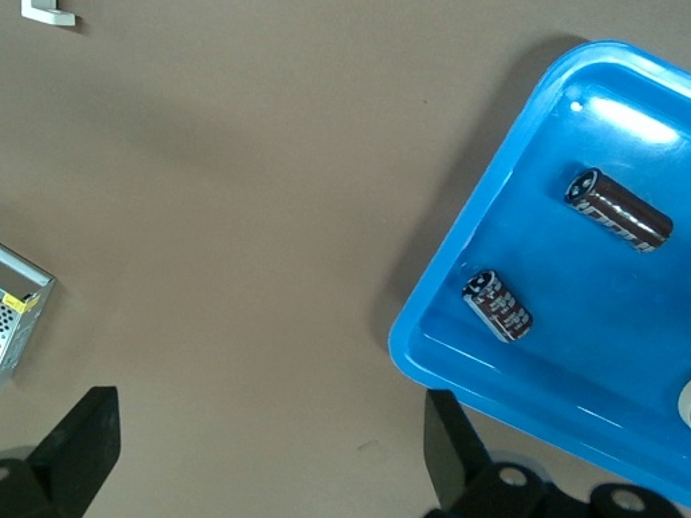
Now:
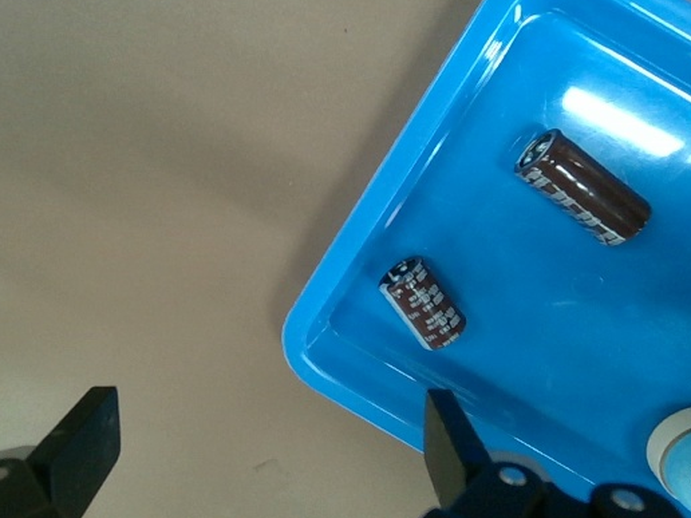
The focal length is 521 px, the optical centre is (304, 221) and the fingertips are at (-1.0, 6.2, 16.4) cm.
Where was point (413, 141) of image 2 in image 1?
[490, 186]
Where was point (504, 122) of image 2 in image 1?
[553, 163]
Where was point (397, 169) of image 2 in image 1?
[478, 206]
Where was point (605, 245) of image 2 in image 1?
[639, 252]
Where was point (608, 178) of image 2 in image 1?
[640, 204]
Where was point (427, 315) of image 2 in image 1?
[504, 316]
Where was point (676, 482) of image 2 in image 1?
out of view
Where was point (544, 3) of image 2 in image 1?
[584, 77]
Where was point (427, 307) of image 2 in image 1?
[504, 310]
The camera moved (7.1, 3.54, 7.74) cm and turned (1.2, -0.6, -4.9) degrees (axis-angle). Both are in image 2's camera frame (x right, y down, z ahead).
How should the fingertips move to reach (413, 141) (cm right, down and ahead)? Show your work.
Same point in image 1: (490, 186)
Lens distortion: small
Without the rotation = (490, 186) rotated by (-1.2, 0.6, 4.9) degrees = (498, 213)
Shift in x = 498 - 413 = 85 px
Pixels from centre = 498 - 304 = 194 px
Depth = (focal length * move right - pixels from centre * move ahead) / shift = (521 * 7.1 - 194 * 7.74) / 85 = (3699.1 - 1501.56) / 85 = 2197.54 / 85 = 25.9 cm
Right of the camera = (x - centre x) * depth / focal length = (413 - 304) * 25.9 / 521 = 5.4 cm
Down from the camera = (y - centre y) * depth / focal length = (141 - 221) * 25.9 / 521 = -4.0 cm
From the fingertips = (right, down, depth) - fingertips = (5.4, -4.0, 25.9) - (-1.0, 6.2, 16.4) = (6.4, -10.2, 9.5) cm
Between the fingers? no
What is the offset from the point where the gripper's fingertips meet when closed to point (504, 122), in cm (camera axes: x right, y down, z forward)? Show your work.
Same point in image 1: (553, 163)
Lens distortion: small
Without the rotation = (553, 163) rotated by (-1.2, 0.6, 4.9) degrees = (563, 196)
Shift in y = 196 - 122 = 74 px
Pixels from centre = 196 - 221 = -25 px
Depth = (focal length * move down - pixels from centre * move ahead) / shift = (521 * 3.54 - (-25) * 7.74) / 74 = (1844.34 - (-193.5)) / 74 = 2037.84 / 74 = 27.5 cm
Right of the camera = (x - centre x) * depth / focal length = (504 - 304) * 27.5 / 521 = 10.6 cm
Down from the camera = (y - centre y) * depth / focal length = (122 - 221) * 27.5 / 521 = -5.2 cm
From the fingertips = (right, down, depth) - fingertips = (10.6, -5.2, 27.5) - (-1.0, 6.2, 16.4) = (11.6, -11.4, 11.1) cm
Between the fingers? no
